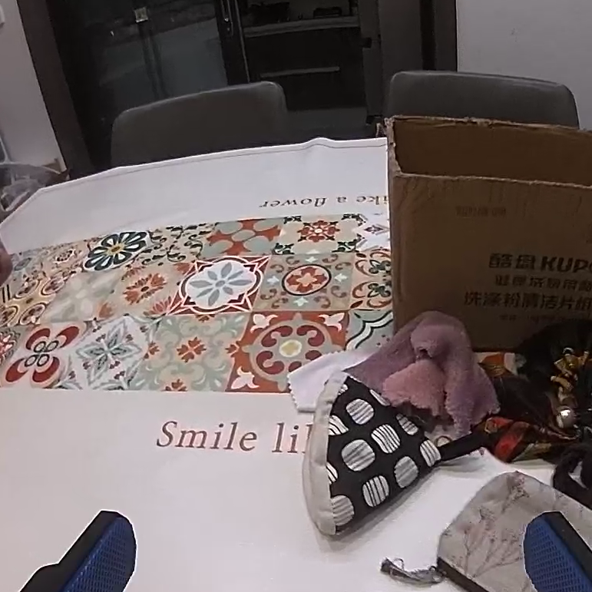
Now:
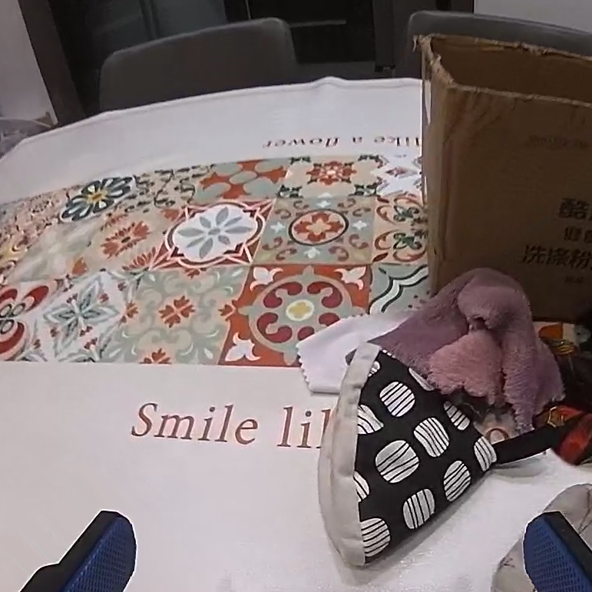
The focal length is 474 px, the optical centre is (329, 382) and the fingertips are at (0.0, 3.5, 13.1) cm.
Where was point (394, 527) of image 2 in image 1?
[356, 504]
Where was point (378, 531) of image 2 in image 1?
[344, 506]
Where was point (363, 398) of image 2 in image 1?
[334, 410]
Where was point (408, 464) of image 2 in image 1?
[367, 457]
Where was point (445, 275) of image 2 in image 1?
[402, 318]
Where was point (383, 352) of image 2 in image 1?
[350, 377]
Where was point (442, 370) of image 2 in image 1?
[393, 389]
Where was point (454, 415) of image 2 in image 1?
[405, 423]
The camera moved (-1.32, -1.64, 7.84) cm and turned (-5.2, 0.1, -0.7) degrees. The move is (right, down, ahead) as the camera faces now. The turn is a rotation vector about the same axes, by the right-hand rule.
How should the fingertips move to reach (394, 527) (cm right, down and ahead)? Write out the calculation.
In image 1: (356, 504)
Lens distortion: small
Without the rotation = (356, 504) rotated by (5.2, -0.1, 0.7) degrees = (353, 459)
Parallax in y = 459 - 527 = -68 px
Pixels from centre = 459 - 382 = 77 px
Depth = (focal length · move down - pixels from centre · move ahead) / parallax = (474 · (-1.64) - 77 · 7.84) / (-68) = (-777.36 - 603.68) / (-68) = -1381.04 / (-68) = 20.3 cm
Right of the camera ≈ 2.9 cm
Down from the camera ≈ 6.5 cm
Offset = (right, down, depth) - fingertips = (2.9, 6.5, 20.3) - (0.0, 3.5, 13.1) = (2.9, 3.0, 7.2) cm
Between the fingers? no
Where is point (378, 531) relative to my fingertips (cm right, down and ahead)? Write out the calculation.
In image 1: (344, 506)
Lens distortion: small
Without the rotation = (344, 506) rotated by (5.2, -0.1, 0.7) degrees = (342, 461)
Parallax in y = 461 - 531 = -70 px
Pixels from centre = 461 - 382 = 79 px
Depth = (focal length · move down - pixels from centre · move ahead) / parallax = (474 · (-1.64) - 79 · 7.84) / (-70) = (-777.36 - 619.36) / (-70) = -1396.72 / (-70) = 20.0 cm
Right of the camera ≈ 2.1 cm
Down from the camera ≈ 6.6 cm
Offset = (right, down, depth) - fingertips = (2.1, 6.6, 20.0) - (0.0, 3.5, 13.1) = (2.1, 3.1, 6.9) cm
Between the fingers? no
